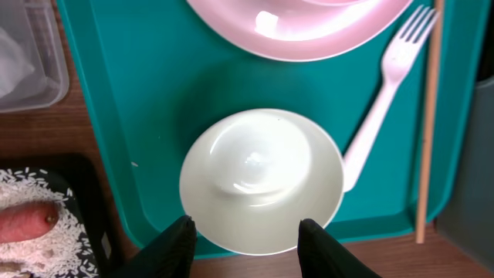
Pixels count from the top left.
### how far and which way, in camera directions (left/right, up/down, forward/back), is the chopstick at [430, 116] from the carrot stick at [28, 220]?
32.6 cm to the right / 8.4 cm up / 0.6 cm forward.

### Which side of the white bowl at [262, 179] is the carrot stick at [28, 220] on in the image, left or right?
Left.

### Is the gripper misaligned with the white fork at [386, 92] by more than 5 cm? (Y/N)
Y.

### in the photo, does the chopstick at [430, 116] have to go down or up to get to the white bowl at [262, 179]?
Down.

